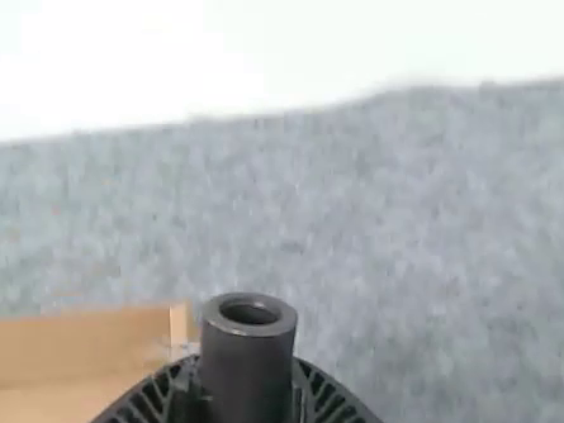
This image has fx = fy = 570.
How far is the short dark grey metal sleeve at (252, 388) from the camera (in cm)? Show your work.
Physical size: about 1.8 cm
Endpoints: (201, 384), (287, 392)
Size in the image = sqrt((287 - 201)^2 + (392 - 384)^2) = 86 px
Distance from the camera = focal length * physical size / size in the image = 570 * 1.8 / 86 = 11.9 cm
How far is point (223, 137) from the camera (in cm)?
41.4
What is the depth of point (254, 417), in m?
0.116
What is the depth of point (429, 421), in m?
0.278
